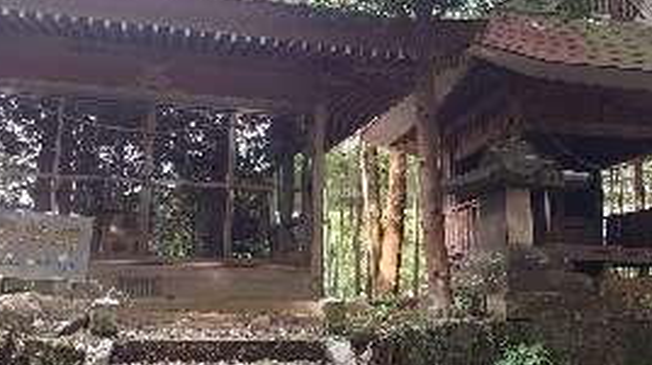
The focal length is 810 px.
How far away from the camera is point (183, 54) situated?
12.1 meters

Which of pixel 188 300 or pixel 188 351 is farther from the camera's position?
pixel 188 300

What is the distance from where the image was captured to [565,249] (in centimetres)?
998

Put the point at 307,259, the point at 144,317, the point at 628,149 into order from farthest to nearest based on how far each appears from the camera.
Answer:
the point at 628,149, the point at 307,259, the point at 144,317

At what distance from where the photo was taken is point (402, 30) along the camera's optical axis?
10.7 m

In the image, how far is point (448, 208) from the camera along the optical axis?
1590 centimetres

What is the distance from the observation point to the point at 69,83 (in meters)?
11.8

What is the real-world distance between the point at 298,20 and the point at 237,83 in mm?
2249

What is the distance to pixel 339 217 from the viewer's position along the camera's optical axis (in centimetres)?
2597

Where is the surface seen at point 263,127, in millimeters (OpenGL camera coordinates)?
(-1038, 930, -13605)

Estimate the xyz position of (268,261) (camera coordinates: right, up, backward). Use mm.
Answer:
(-859, -1191, -12292)

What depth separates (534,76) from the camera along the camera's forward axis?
38.7 ft

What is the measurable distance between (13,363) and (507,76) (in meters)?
8.16

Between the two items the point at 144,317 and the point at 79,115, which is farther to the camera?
the point at 79,115

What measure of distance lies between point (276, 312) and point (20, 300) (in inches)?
142

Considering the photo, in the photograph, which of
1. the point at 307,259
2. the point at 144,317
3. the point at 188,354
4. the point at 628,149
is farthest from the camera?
the point at 628,149

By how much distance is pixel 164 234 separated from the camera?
13.8 meters

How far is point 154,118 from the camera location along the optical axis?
12.0 metres

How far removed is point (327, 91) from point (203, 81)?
1920 millimetres

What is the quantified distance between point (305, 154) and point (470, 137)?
12.0ft

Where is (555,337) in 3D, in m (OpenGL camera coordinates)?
(2.62, -1.75, -9.15)

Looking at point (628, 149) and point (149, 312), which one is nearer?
point (149, 312)

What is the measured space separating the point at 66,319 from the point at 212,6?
423 cm
